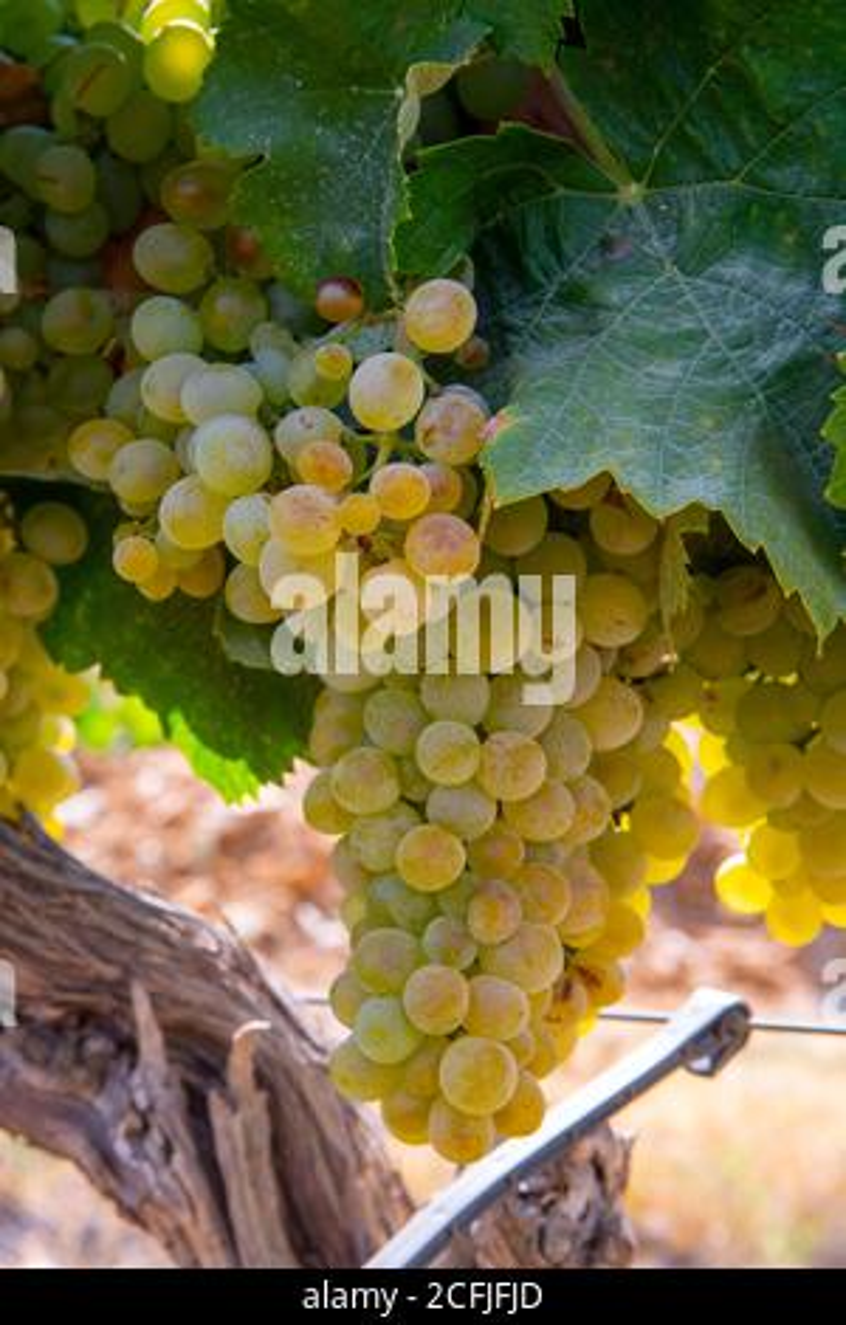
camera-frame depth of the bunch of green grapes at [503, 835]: 65.9 centimeters
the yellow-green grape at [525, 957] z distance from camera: 65.1 centimeters
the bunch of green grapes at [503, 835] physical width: 7.7 centimeters
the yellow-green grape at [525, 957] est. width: 1.7 centimeters
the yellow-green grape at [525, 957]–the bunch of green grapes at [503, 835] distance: 2.6 centimeters
